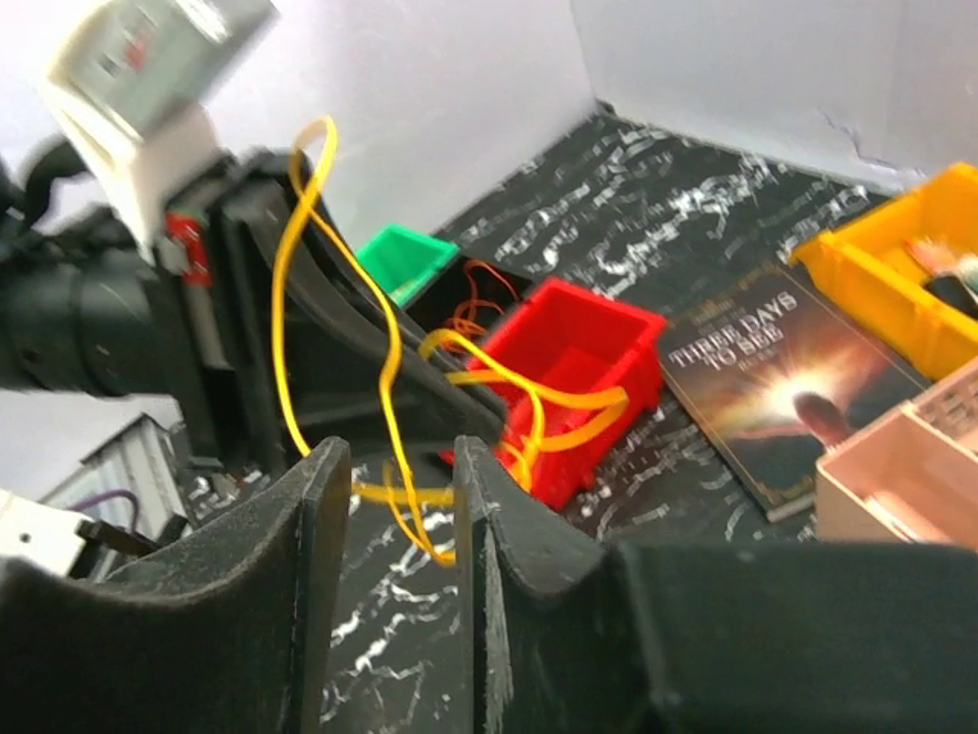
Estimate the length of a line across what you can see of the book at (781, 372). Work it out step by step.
True size: about 14.9 cm
Edges: (713, 443), (840, 312)
Size in the image = sqrt((840 - 713)^2 + (443 - 312)^2) = 182 px
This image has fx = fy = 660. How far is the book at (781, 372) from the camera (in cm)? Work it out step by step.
Depth = focal length * true size / size in the image = 660 * 14.9 / 182 = 54.0 cm
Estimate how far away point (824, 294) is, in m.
0.540
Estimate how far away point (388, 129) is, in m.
0.803
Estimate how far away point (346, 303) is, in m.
0.215
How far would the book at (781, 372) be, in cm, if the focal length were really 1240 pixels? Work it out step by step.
Depth = focal length * true size / size in the image = 1240 * 14.9 / 182 = 101.5 cm
